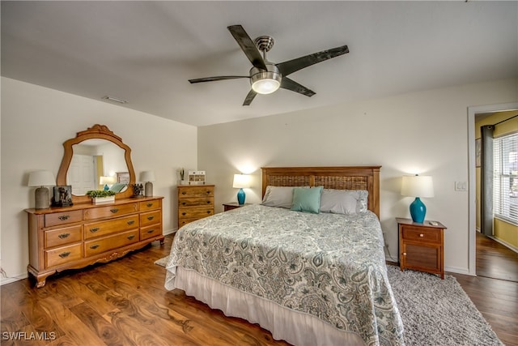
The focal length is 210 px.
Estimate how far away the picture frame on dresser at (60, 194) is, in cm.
282.4
